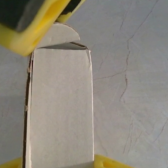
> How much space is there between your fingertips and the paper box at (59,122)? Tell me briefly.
Looks like 26 mm.
